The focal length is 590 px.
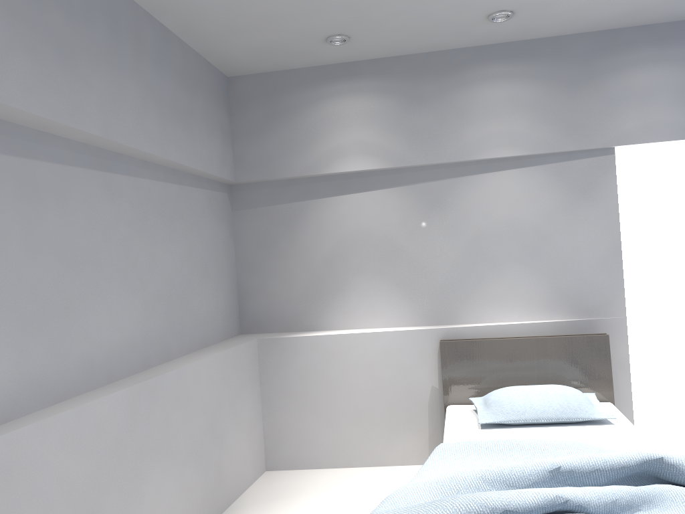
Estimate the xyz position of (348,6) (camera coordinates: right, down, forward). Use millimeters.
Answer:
(34, -1345, 3185)

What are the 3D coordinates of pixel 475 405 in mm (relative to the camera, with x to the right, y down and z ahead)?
(785, 872, 3490)

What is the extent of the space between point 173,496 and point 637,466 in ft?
6.84

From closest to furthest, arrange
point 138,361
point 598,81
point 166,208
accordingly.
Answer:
1. point 138,361
2. point 166,208
3. point 598,81

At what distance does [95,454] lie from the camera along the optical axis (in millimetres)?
2381

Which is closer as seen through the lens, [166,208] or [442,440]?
[166,208]

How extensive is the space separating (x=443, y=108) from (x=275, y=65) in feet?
3.87

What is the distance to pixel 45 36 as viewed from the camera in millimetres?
2242

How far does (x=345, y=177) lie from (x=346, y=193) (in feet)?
0.37

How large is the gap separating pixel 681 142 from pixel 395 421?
2601mm

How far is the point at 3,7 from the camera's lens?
6.66 ft

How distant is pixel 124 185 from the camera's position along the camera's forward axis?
9.74 ft

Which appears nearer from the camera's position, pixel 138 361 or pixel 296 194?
pixel 138 361

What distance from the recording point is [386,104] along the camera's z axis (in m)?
4.04

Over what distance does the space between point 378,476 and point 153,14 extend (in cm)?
302

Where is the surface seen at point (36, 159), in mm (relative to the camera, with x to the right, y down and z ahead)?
(-1216, -387, 2357)

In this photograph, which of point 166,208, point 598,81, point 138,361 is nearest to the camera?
point 138,361

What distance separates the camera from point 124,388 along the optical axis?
8.53ft

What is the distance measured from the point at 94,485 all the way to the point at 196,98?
228cm

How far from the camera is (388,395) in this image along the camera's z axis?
3.96m

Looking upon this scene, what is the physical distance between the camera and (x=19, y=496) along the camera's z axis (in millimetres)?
1998

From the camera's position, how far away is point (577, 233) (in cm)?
388

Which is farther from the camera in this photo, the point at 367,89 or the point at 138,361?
the point at 367,89
